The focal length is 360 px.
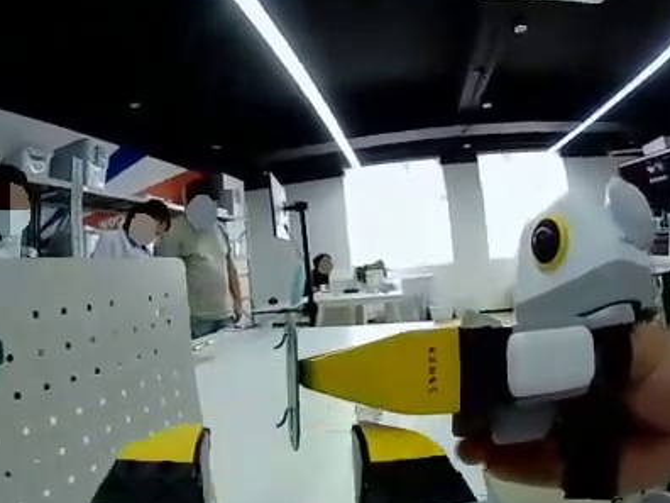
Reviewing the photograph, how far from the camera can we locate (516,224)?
5380mm

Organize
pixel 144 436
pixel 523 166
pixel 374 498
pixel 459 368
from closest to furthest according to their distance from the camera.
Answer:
pixel 374 498 → pixel 459 368 → pixel 144 436 → pixel 523 166

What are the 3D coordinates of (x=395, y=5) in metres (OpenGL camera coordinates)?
(0.545, 1.882, -2.281)

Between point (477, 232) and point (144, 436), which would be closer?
point (144, 436)

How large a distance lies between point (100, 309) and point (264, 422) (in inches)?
23.78

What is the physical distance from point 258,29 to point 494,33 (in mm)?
2093

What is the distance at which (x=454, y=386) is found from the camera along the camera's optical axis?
0.095 m

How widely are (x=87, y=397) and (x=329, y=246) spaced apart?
547.5 cm

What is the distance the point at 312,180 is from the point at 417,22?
356.9 centimetres

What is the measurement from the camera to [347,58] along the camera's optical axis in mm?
3027

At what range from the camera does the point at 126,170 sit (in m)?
3.514

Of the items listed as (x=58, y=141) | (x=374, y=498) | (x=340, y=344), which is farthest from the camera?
(x=58, y=141)

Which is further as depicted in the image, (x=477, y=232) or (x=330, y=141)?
(x=477, y=232)

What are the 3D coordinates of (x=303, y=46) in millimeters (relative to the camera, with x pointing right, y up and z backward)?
(-210, 1778, -2746)

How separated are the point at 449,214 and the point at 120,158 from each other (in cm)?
473.7

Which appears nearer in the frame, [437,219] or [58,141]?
[58,141]

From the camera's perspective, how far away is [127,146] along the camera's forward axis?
3.447m

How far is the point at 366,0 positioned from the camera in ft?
7.226

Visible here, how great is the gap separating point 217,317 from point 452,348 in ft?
6.848

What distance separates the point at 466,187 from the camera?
550.0 cm

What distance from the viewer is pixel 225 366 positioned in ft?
3.944

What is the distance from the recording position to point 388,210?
18.415ft

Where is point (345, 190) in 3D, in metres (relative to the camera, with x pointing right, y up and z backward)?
(0.188, 0.977, -5.725)
